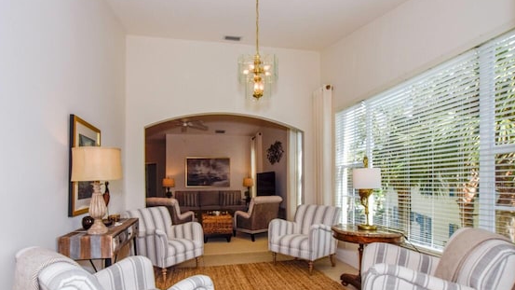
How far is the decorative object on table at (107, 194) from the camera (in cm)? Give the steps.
Endpoints: (105, 181), (107, 206)
Physical size: about 26.4 cm
Apparent size = sqrt((107 - 105)^2 + (206 - 181)^2) = 25 px
Focal length: about 290 px
Depth = focal length * physical size / apparent size = 290 * 26.4 / 25 = 306.2 cm
